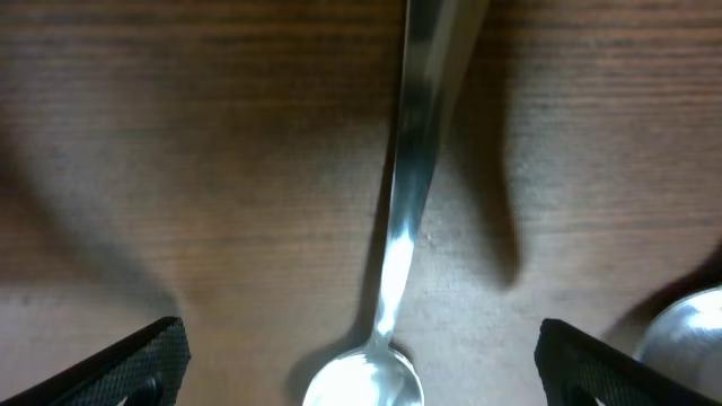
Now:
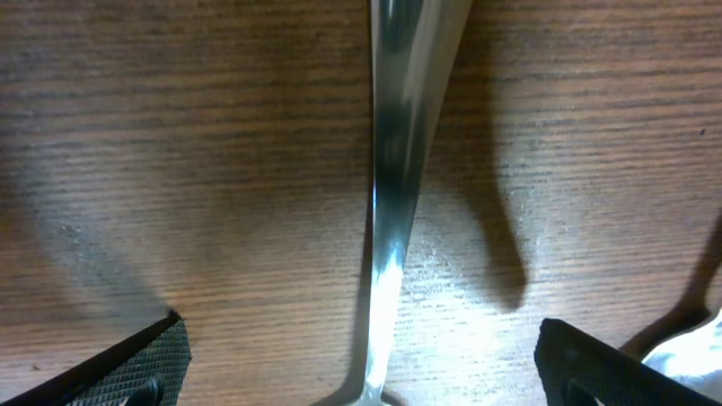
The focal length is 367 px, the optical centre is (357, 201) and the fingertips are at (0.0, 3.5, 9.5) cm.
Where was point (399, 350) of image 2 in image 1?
[408, 300]
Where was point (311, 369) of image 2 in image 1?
[317, 316]
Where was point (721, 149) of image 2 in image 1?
out of view
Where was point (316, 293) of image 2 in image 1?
[326, 234]
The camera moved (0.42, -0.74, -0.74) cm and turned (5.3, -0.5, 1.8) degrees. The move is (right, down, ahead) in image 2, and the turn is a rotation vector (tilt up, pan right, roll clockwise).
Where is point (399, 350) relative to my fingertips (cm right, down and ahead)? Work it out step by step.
In image 1: (408, 300)
Lens distortion: small
Corrected for the turn = (408, 300) rotated by (-5.3, 0.5, -1.8) degrees = (417, 336)
Shift in x = 417 - 399 = 18 px
Pixels from centre = 417 - 357 = 60 px
Depth = (focal length * move right - pixels from centre * move ahead) / shift = (367 * 0.42 - 60 * (-0.74)) / 18 = (154.14 - (-44.4)) / 18 = 198.54 / 18 = 11.0 cm
Right of the camera = (x - centre x) * depth / focal length = (399 - 357) * 11.0 / 367 = 1.3 cm
Down from the camera = (y - centre y) * depth / focal length = (350 - 201) * 11.0 / 367 = 4.5 cm
From the fingertips = (right, down, depth) - fingertips = (1.3, 4.5, 11.0) - (0.0, 3.5, 9.5) = (1.3, 1.0, 1.5) cm
Between the fingers? maybe
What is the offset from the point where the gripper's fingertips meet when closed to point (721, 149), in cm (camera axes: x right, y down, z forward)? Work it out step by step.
In image 1: out of view, so can't triangulate
Depth by eye ≈ 8.4 cm
Right of the camera = (x - centre x) * depth / focal length = (721 - 357) * 8.4 / 367 = 8.3 cm
Down from the camera = (y - centre y) * depth / focal length = (149 - 201) * 8.4 / 367 = -1.2 cm
From the fingertips = (right, down, depth) - fingertips = (8.3, -1.2, 8.4) - (0.0, 3.5, 9.5) = (8.3, -4.7, -1.1) cm
Between the fingers? no
